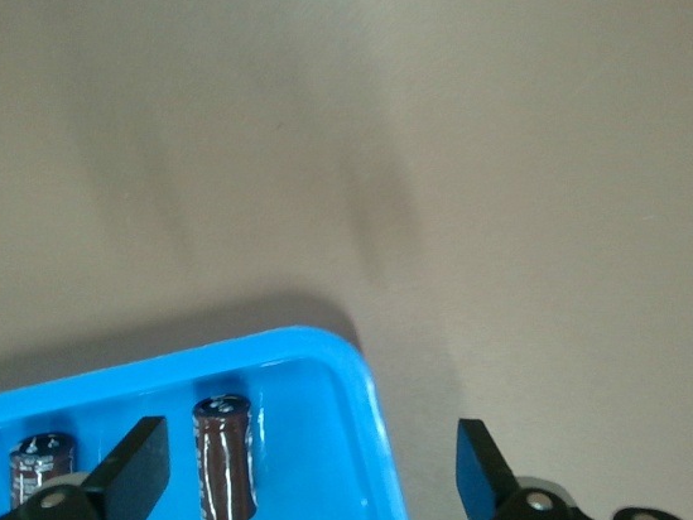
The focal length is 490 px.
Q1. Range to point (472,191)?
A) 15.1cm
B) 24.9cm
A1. B

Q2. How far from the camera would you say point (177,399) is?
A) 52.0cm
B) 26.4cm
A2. B

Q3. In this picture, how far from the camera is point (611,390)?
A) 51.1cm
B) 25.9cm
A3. B

